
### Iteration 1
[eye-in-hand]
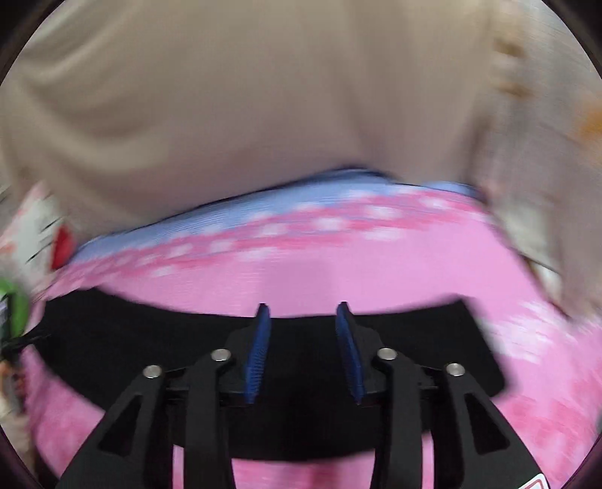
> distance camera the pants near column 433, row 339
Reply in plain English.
Close to 19.3 centimetres.

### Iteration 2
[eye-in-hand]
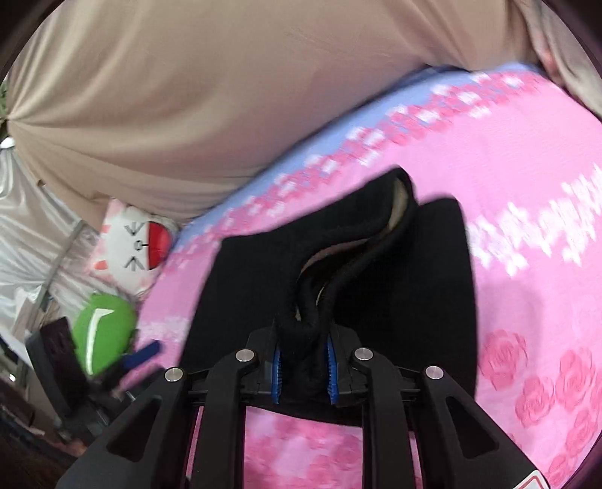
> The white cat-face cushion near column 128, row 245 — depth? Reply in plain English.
About 72.5 centimetres from the camera.
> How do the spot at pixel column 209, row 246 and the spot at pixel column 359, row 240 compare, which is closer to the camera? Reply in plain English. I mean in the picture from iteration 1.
The spot at pixel column 359, row 240 is closer.
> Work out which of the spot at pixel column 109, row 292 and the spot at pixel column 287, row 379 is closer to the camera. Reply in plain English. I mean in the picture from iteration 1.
Looks like the spot at pixel column 287, row 379.
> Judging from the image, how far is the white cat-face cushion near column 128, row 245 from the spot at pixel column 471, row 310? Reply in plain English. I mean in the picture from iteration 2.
My estimate is 100.0 centimetres.
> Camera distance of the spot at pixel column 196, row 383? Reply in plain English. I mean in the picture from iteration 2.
About 6.3 centimetres.
